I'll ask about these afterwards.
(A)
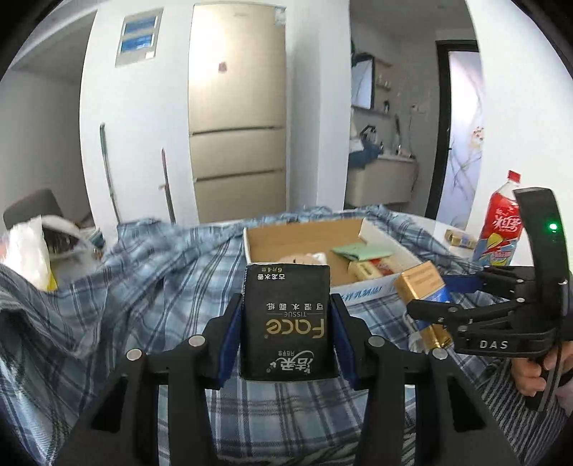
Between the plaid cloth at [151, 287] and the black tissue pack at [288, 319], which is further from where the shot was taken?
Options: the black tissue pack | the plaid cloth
the plaid cloth
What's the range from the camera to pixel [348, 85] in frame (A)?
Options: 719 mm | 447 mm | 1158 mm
1158 mm
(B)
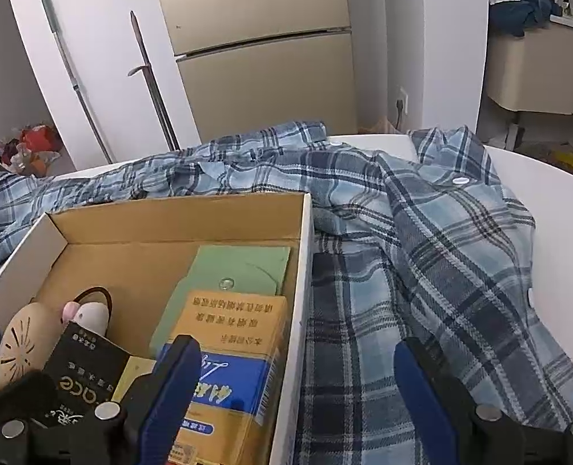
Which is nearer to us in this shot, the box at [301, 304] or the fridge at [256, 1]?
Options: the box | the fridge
the box
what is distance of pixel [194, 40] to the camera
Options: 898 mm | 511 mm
898 mm
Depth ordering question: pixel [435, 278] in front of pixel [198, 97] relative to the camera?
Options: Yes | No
Yes
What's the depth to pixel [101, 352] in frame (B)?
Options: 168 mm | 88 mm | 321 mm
168 mm
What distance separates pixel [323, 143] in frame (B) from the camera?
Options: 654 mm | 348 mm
348 mm
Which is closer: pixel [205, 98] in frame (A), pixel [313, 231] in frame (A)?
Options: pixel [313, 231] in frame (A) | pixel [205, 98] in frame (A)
pixel [313, 231] in frame (A)
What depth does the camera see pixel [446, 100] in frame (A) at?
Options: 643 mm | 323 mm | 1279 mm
1279 mm
